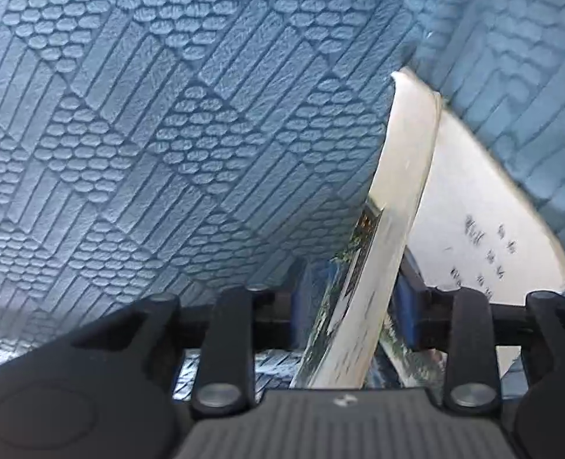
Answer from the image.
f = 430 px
### Is the surface at 268,183 nearer the camera than the surface at 180,407, or is it the reverse?
surface at 180,407

### Estimate depth: the surface at 512,36. (in millimetres)
149

### Tell me the distance from the camera to the surface at 487,39. (in millimetres)
167

### From the camera's point of view, which is nearer: the surface at 548,65 or the surface at 513,233?
surface at 548,65

